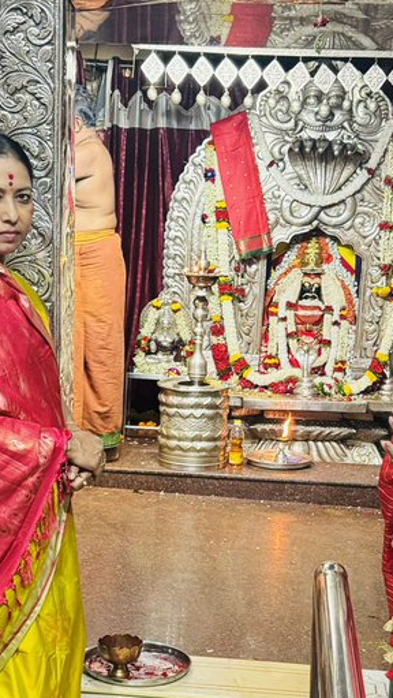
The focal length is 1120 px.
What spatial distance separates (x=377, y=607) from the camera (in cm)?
424

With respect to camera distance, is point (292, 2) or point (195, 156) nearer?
point (292, 2)

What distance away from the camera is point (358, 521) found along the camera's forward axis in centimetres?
585

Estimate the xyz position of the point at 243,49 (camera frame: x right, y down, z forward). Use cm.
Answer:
(32, -199, 781)

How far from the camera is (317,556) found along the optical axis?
16.6ft

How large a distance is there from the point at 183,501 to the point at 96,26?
3194mm

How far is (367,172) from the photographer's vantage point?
801 centimetres

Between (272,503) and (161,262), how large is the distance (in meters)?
2.44

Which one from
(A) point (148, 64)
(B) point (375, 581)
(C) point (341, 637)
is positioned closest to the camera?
(C) point (341, 637)

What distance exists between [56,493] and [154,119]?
5679 mm

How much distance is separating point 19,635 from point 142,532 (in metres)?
2.81

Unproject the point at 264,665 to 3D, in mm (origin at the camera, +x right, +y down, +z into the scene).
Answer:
(214, 998, 3447)

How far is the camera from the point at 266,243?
26.4 ft

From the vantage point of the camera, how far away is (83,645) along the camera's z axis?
9.45 feet

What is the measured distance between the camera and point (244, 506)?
612 centimetres

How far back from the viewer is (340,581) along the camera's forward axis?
173cm

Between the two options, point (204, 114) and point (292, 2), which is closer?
point (292, 2)

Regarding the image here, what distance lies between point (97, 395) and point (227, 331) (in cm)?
130

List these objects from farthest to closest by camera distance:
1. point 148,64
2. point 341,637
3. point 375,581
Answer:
point 148,64 → point 375,581 → point 341,637

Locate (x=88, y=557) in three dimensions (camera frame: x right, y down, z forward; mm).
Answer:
(-477, 917, 4844)

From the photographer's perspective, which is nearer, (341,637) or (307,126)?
(341,637)

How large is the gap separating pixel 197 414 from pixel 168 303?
164cm

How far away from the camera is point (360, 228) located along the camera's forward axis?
8.10m
